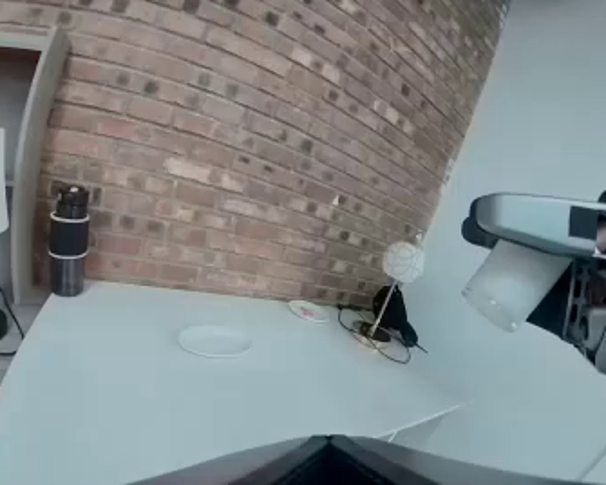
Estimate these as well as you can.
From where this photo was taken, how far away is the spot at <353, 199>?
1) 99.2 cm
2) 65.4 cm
1
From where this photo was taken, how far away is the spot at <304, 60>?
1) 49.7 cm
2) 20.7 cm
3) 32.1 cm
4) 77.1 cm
4
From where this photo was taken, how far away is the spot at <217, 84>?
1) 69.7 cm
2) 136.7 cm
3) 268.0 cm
1
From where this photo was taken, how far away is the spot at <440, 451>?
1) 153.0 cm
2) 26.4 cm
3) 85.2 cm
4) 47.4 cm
3
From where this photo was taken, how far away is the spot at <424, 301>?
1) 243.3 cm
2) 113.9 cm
2
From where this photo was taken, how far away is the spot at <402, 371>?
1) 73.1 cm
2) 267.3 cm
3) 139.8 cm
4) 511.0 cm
1
